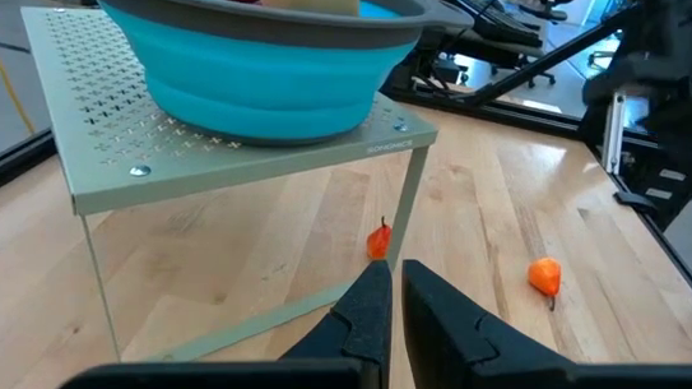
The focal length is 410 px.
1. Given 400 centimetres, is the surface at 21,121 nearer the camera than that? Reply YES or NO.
YES
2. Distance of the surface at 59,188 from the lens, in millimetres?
417 millimetres
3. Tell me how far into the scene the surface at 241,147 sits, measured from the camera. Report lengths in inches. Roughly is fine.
9 inches
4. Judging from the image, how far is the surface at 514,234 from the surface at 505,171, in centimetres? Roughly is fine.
16 centimetres
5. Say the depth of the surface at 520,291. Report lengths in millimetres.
394 millimetres
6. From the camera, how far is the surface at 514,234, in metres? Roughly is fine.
0.47 metres
